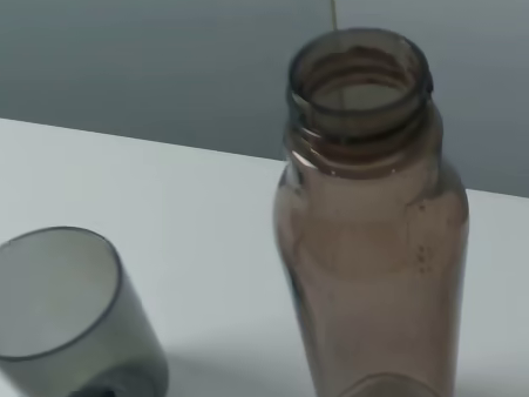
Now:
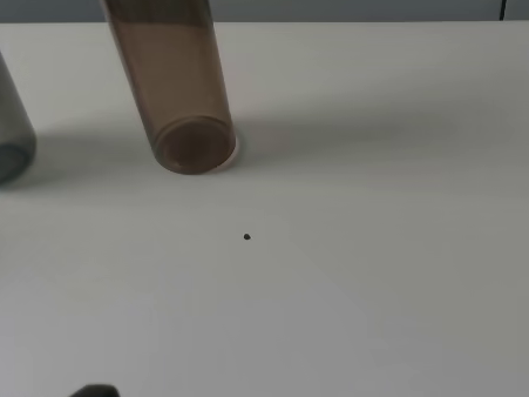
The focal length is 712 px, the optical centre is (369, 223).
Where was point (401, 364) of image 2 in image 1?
out of view
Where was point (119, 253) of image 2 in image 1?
out of view
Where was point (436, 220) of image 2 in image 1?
out of view
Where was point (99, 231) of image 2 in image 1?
out of view
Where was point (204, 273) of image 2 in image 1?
out of view
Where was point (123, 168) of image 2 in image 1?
out of view
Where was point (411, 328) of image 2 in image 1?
out of view
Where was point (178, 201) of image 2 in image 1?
out of view
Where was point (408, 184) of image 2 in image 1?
out of view
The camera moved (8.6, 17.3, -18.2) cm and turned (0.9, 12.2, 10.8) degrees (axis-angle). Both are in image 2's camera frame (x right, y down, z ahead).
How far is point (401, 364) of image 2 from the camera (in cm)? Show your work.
Same point in image 1: out of view, so can't triangulate
Depth ≈ 42.1 cm
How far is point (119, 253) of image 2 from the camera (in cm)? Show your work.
Same point in image 1: out of view, so can't triangulate
Depth ≈ 48.1 cm
